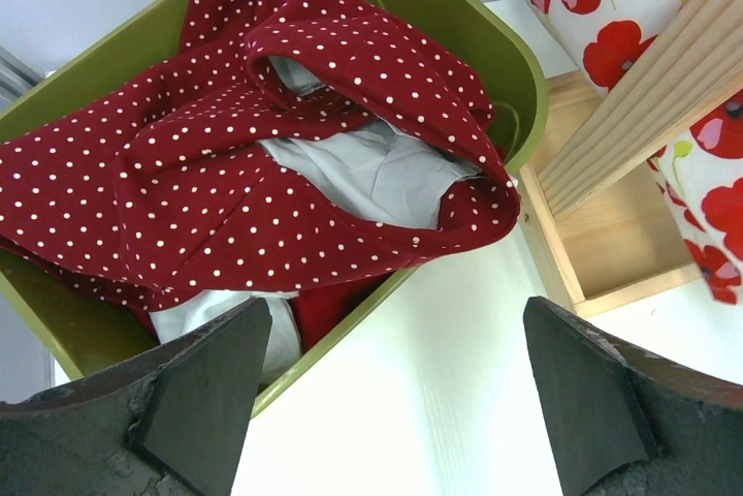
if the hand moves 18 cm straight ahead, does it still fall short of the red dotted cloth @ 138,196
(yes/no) no
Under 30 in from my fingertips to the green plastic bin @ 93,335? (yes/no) yes
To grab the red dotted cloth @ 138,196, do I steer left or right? left
